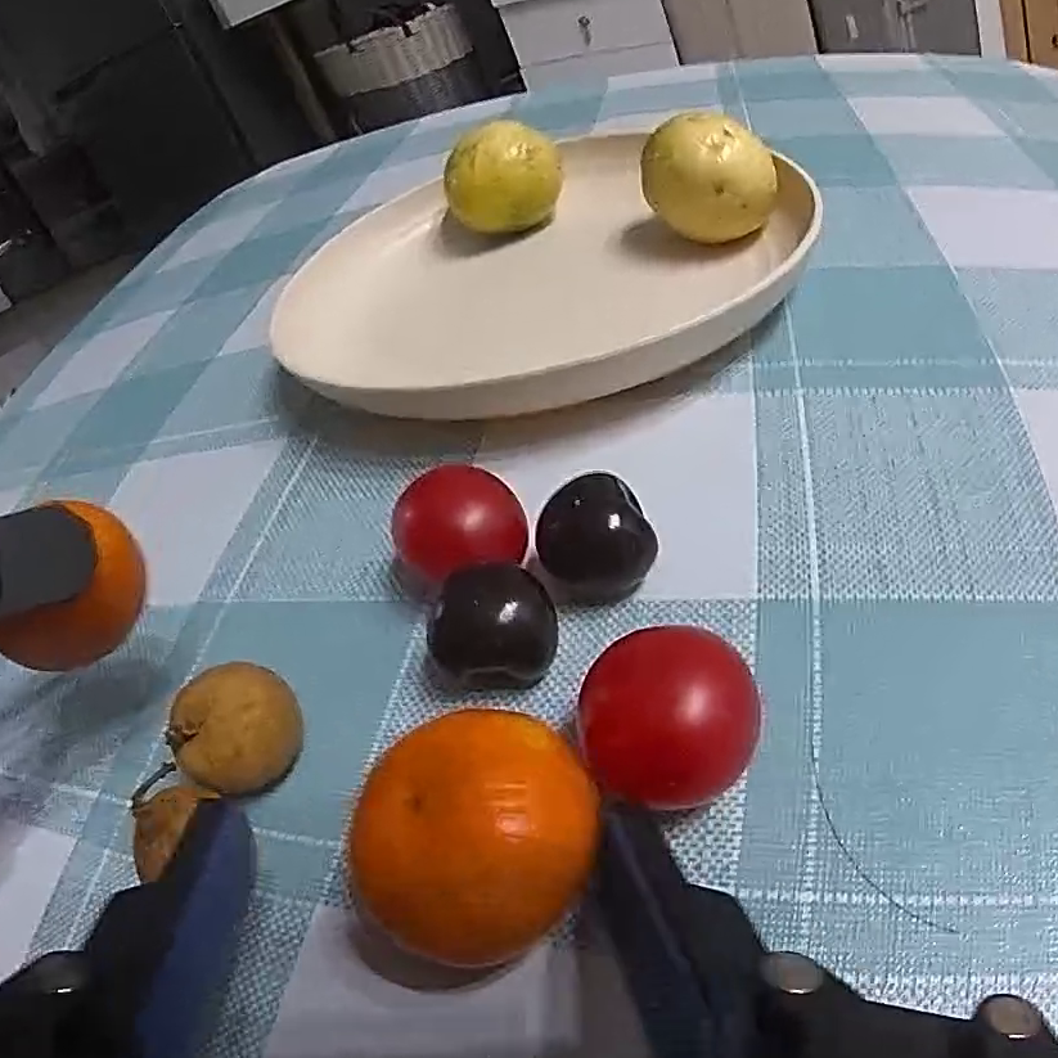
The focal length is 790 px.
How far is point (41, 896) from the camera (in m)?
0.172
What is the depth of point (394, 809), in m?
0.115
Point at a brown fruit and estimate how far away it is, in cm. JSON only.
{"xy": [235, 723], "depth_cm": 15.4}
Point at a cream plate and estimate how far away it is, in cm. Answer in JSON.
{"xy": [414, 316], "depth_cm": 27.8}
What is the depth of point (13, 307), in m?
2.604
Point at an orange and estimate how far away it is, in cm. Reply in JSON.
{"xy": [471, 838], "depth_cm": 10.7}
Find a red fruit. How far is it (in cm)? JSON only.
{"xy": [671, 705], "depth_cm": 11.4}
